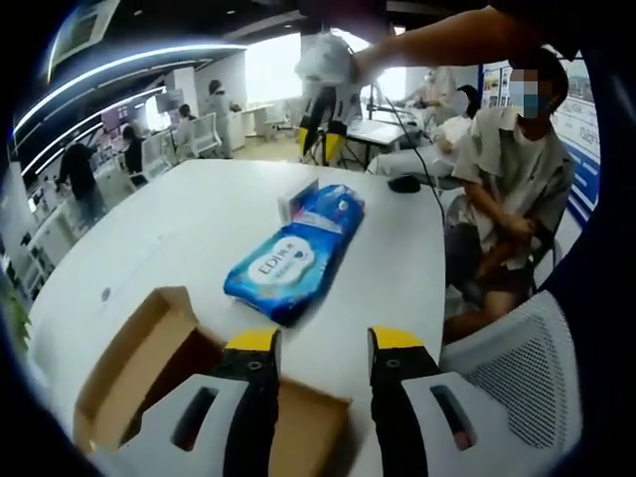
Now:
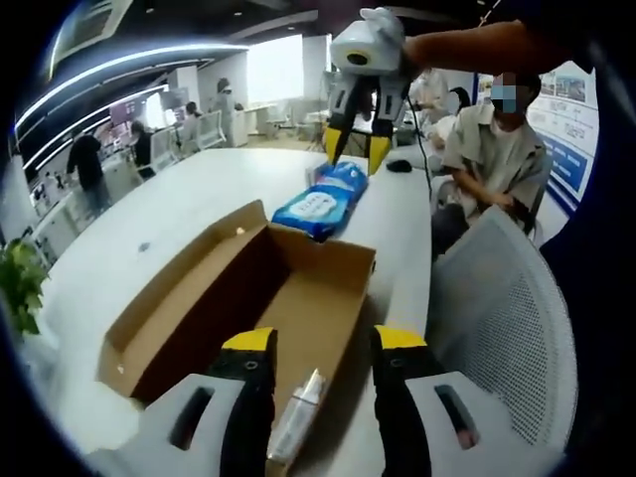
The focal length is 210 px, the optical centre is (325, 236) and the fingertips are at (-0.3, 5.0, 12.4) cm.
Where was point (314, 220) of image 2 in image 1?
[278, 292]
